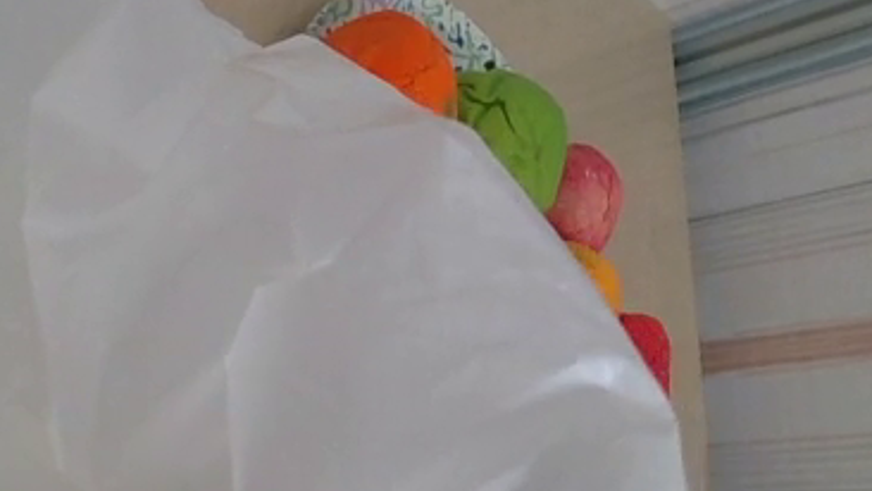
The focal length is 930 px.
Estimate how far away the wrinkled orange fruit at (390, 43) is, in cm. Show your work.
True span ≈ 4.7 cm
Endpoints: (353, 20), (456, 85)
Apparent span = √((456 − 353)² + (85 − 20)²) = 122 px
Depth = focal length × true span / apparent span = 930 × 4.7 / 122 = 35.8 cm
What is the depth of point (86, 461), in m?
0.28
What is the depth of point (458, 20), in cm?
47.9
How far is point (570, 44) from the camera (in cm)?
60.7
